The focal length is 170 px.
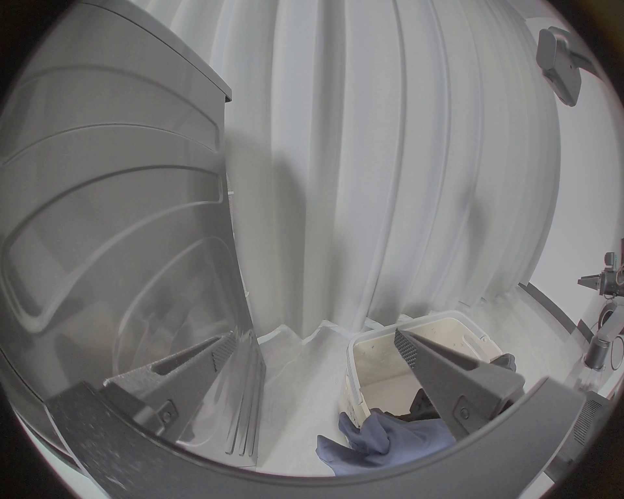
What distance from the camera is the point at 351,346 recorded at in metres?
0.315

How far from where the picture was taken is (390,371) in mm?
468

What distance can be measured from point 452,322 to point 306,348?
551 mm

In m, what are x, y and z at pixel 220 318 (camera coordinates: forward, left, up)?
(0.249, 0.151, -0.114)

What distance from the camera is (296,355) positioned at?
0.623m

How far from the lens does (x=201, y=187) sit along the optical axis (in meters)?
0.199

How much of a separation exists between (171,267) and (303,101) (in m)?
0.444

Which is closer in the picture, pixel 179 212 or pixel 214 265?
pixel 179 212

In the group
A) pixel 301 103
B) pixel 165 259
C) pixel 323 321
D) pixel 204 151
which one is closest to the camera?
pixel 165 259

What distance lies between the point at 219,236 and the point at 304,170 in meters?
0.262

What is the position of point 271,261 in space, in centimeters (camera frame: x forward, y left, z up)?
(58.0, 14.1, -4.3)

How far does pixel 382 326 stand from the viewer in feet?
2.394

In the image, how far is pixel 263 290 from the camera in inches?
23.38

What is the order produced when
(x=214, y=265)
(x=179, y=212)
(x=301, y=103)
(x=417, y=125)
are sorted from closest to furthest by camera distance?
(x=179, y=212) → (x=214, y=265) → (x=301, y=103) → (x=417, y=125)

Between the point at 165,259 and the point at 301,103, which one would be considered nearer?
the point at 165,259

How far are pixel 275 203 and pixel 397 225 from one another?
0.427m

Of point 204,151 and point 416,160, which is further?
point 416,160

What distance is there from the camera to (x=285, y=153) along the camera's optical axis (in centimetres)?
41.8

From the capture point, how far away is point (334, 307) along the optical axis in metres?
0.717

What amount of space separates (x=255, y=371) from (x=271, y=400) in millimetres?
170

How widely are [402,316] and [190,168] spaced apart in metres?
0.995

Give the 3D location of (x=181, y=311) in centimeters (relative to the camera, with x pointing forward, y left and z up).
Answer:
(15.3, 14.5, -6.9)

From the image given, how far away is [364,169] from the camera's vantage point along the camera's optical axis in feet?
1.494
